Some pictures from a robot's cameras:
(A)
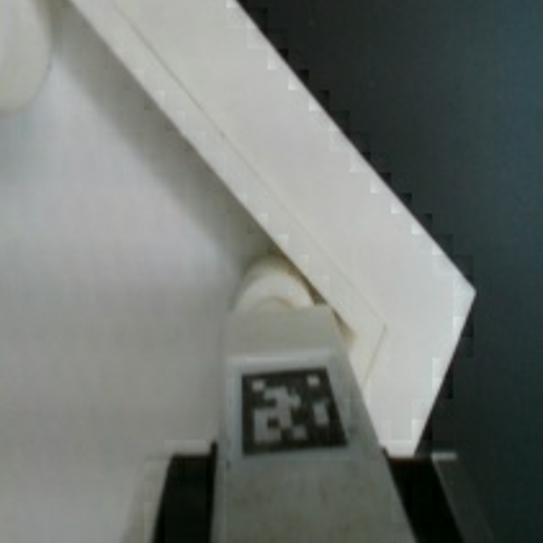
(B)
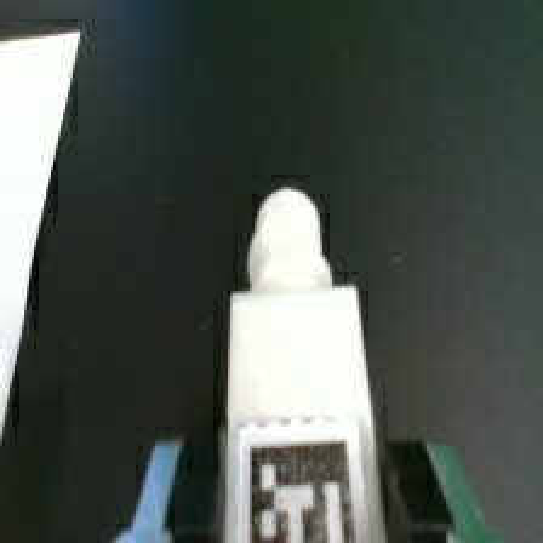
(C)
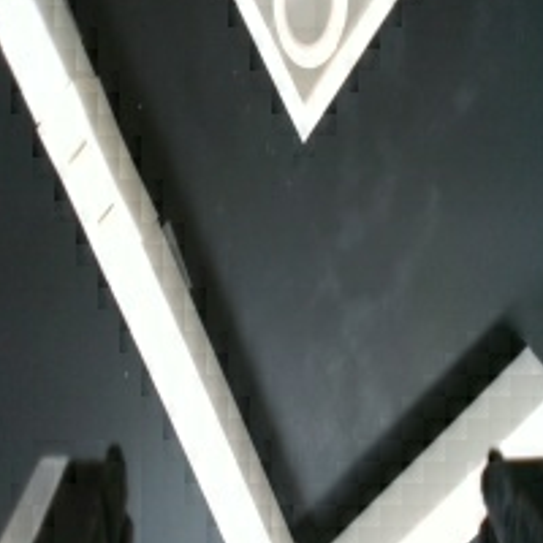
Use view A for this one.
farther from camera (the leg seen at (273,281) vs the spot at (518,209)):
the spot at (518,209)
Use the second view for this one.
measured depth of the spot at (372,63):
17.5 cm
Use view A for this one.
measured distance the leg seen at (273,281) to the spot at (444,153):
7.1 cm
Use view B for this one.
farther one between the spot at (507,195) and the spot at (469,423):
the spot at (507,195)
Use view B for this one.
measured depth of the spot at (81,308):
12.6 cm
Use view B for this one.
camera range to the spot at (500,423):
11.1 cm
